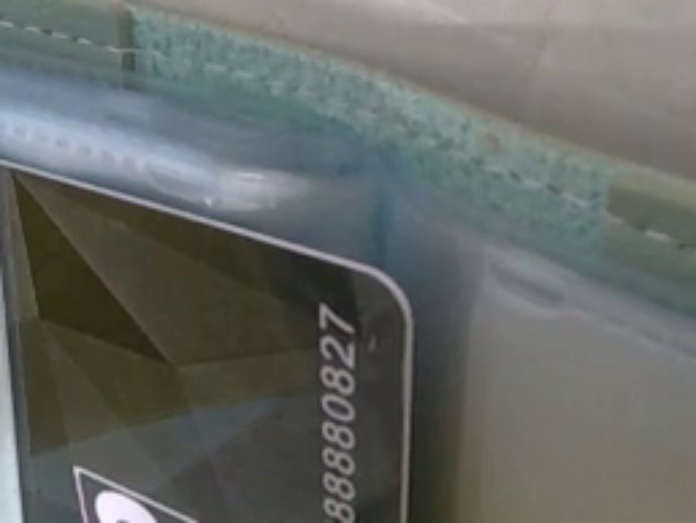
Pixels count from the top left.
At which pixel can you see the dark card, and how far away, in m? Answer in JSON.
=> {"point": [190, 472], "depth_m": 0.087}
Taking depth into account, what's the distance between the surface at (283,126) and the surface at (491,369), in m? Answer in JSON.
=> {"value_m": 0.023}
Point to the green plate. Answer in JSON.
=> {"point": null}
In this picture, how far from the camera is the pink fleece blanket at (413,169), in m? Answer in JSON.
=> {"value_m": null}
